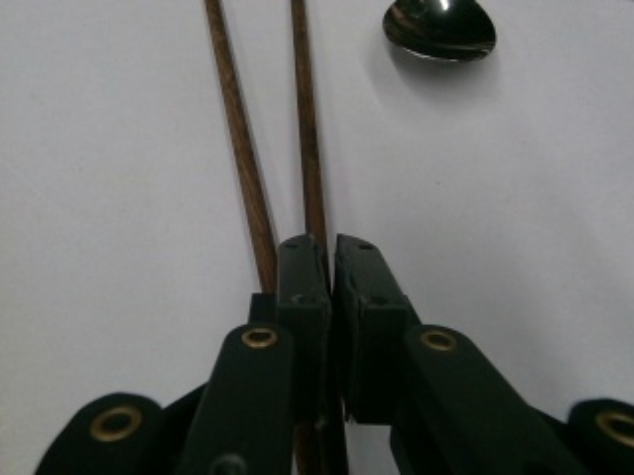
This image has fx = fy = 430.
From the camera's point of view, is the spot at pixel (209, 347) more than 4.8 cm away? Yep.
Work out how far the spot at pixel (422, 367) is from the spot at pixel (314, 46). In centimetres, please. Somewhere around 12.1 cm.
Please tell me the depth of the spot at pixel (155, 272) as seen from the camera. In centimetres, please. It's roughly 11.6 cm from the lens.
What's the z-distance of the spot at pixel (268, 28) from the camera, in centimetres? It's 15.0 cm away.
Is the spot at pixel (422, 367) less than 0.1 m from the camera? Yep.
